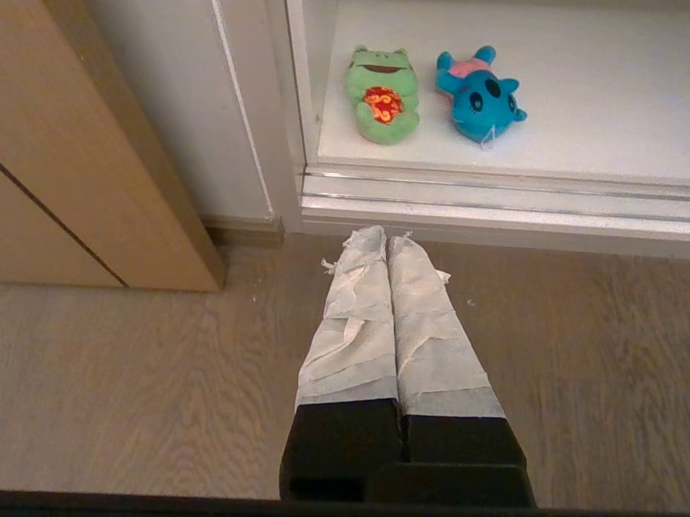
distance from camera to the smooth off-white shelf at (x=596, y=100) (cm): 85
the spot at pixel (x=683, y=23) distance from viewpoint (cm): 96
the spot at pixel (x=302, y=63) z-depth (cm): 62
more distant: the spot at pixel (x=103, y=168) or the spot at pixel (x=530, y=281): spot at pixel (x=530, y=281)
